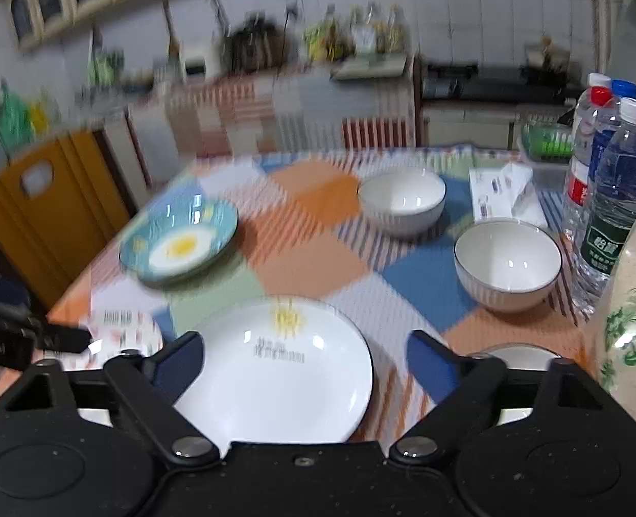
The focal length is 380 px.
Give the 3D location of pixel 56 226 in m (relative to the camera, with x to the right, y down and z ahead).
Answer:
(-0.569, -0.069, 0.687)

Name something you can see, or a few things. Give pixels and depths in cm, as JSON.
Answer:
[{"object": "sun plate", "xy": [278, 368], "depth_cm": 36.3}]

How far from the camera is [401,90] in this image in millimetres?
1271

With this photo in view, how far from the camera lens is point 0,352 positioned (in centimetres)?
12.7

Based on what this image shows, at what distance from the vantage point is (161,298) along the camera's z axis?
49.0 centimetres

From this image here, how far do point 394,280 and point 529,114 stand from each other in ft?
3.891

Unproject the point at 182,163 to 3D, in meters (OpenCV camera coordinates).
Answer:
(-0.650, -0.456, 1.716)

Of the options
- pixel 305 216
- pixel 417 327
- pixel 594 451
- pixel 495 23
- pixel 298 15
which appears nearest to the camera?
pixel 594 451

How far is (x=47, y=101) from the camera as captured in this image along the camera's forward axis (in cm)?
194.1

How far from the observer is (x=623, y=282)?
212 mm

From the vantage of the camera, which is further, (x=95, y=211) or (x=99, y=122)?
(x=99, y=122)

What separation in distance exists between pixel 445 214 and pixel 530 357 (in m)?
0.300

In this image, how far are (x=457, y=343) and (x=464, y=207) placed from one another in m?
0.251

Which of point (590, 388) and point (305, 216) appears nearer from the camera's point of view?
point (590, 388)

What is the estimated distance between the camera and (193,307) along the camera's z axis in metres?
0.466

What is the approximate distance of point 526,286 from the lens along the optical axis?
1.206 feet

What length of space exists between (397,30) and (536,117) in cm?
72.0

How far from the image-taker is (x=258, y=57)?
59.78 inches
